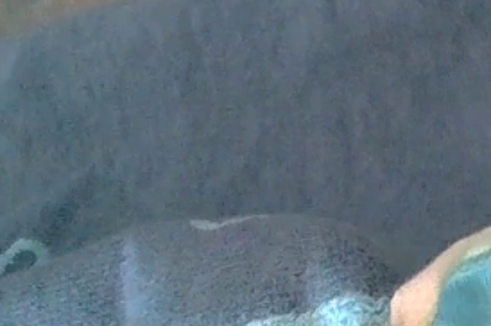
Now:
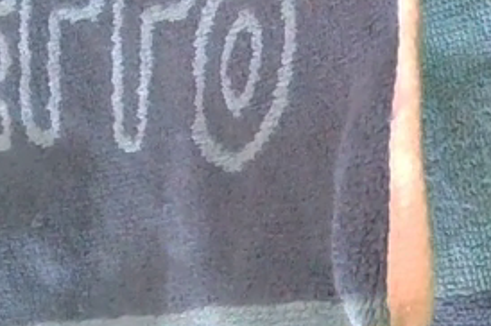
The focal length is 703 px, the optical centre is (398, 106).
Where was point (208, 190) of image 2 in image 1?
out of view
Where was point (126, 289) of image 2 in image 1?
out of view
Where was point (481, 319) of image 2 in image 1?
out of view
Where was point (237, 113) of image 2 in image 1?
out of view
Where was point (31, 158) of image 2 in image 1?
out of view
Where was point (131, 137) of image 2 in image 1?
out of view
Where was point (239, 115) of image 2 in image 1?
out of view
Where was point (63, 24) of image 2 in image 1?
out of view
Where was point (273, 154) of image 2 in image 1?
out of view
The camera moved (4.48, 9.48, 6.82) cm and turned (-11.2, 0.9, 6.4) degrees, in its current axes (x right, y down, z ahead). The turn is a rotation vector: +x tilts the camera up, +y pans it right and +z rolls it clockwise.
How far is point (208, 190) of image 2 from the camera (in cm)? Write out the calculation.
In image 1: out of view, so can't triangulate
Depth ≈ 17.0 cm
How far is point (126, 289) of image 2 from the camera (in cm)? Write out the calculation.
In image 1: out of view, so can't triangulate
Depth ≈ 17.8 cm
